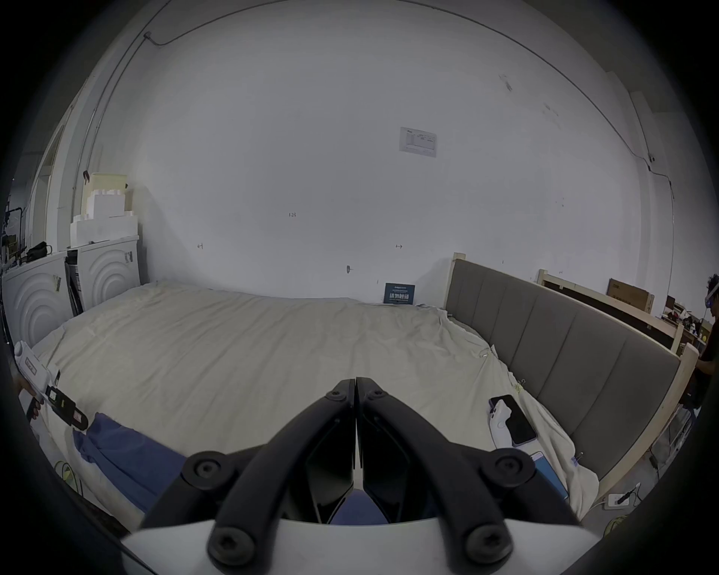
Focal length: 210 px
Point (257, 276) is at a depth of 1169 millimetres.
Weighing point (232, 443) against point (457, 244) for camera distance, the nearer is point (232, 443).
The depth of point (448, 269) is 1201 millimetres.
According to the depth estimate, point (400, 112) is 948 millimetres from the camera.
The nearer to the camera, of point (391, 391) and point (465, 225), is point (391, 391).
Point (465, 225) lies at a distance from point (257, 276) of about 1273 millimetres.
